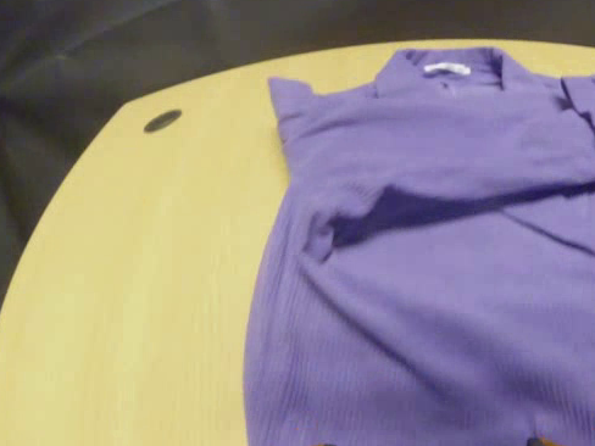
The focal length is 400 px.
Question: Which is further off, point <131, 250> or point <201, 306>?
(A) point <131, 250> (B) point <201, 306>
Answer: A

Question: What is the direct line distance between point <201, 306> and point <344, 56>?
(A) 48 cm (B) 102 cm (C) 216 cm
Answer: A

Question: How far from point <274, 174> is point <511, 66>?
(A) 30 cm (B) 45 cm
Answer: A

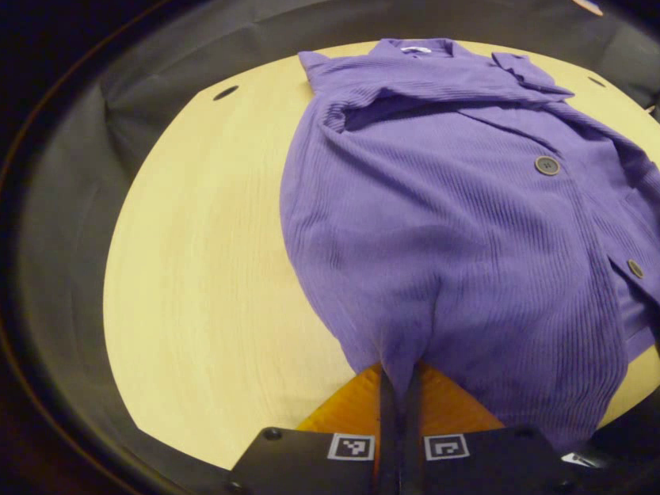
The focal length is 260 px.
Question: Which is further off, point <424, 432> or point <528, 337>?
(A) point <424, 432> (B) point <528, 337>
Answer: B

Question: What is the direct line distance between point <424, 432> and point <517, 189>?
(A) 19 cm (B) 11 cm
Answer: A

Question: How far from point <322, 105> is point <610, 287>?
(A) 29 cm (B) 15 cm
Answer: A

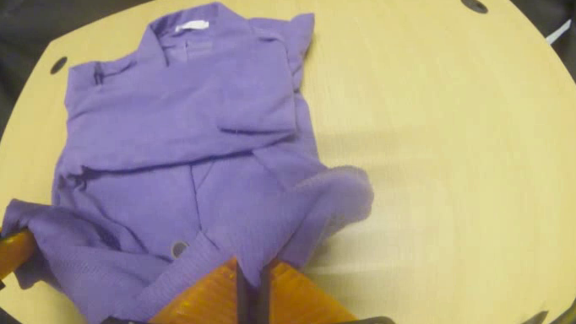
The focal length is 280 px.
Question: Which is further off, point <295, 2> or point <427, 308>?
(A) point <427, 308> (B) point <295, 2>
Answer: B

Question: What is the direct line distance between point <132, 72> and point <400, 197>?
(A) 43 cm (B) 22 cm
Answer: A

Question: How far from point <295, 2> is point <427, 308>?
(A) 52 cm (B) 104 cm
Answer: A

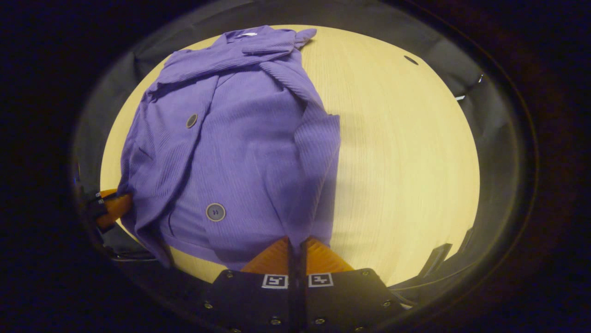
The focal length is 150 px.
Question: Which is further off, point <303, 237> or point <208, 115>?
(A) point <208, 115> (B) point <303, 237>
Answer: A

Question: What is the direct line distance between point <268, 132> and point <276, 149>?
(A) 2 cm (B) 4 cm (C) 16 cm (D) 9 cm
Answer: A

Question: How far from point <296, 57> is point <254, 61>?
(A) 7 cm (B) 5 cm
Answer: A

